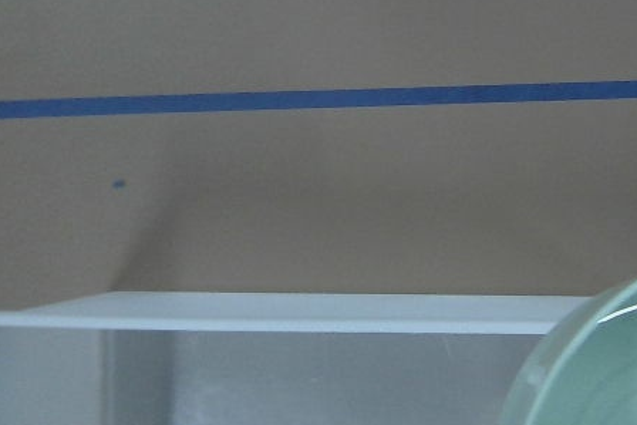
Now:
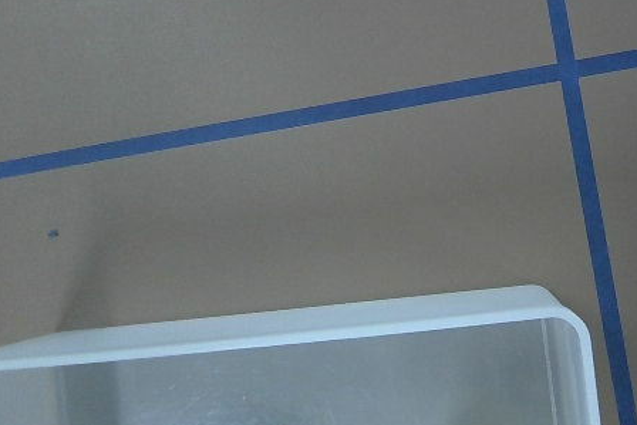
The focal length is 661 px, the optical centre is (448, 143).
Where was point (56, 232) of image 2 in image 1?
[121, 182]
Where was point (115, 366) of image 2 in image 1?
[175, 335]
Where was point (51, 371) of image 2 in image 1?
[101, 335]
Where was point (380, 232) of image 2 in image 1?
[481, 225]
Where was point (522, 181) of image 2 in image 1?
[632, 190]
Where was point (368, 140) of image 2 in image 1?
[481, 129]
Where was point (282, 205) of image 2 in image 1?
[381, 185]
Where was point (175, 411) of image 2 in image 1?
[238, 390]
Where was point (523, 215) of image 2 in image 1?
[629, 224]
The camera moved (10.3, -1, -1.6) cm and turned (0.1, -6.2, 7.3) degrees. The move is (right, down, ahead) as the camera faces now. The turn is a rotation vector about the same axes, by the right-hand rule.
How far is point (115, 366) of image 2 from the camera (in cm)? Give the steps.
Match in image 1: (175, 335)
Lens distortion: small
Corrected for the turn = (175, 335) rotated by (-0.1, 6.2, -7.3) degrees = (280, 357)
Shift in x = 280 − 115 = 165 px
Pixels from centre = 280 − 448 = -168 px
Depth = (focal length × move right − pixels from centre × move ahead) / shift = (661 × 10.3 − (-168) × (-1.6)) / 165 = (6808.3 − 268.8) / 165 = 6539.5 / 165 = 39.6 cm
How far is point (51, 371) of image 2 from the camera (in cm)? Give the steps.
Match in image 1: (101, 335)
Lens distortion: small
Corrected for the turn = (101, 335) rotated by (-0.1, 6.2, -7.3) degrees = (213, 363)
Shift in x = 213 − 51 = 162 px
Pixels from centre = 213 − 448 = -235 px
Depth = (focal length × move right − pixels from centre × move ahead) / shift = (661 × 10.3 − (-235) × (-1.6)) / 162 = (6808.3 − 376) / 162 = 6432.3 / 162 = 39.7 cm
